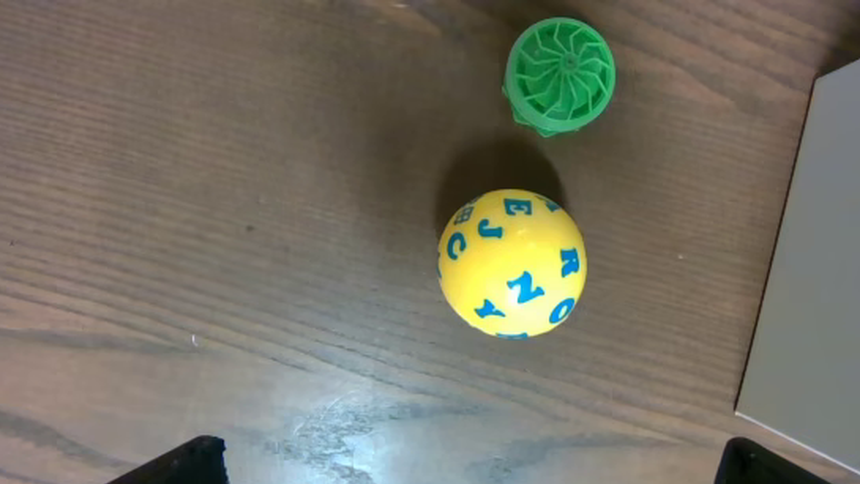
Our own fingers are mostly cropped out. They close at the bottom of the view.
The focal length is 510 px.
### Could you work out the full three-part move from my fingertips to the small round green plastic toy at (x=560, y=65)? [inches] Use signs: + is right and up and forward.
(2, 2, 7)

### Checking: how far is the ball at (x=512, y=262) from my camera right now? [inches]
8

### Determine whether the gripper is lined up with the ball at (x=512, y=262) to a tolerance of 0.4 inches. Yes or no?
no

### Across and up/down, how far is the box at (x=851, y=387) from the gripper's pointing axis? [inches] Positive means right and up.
(6, -2)

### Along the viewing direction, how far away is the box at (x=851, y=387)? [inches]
8

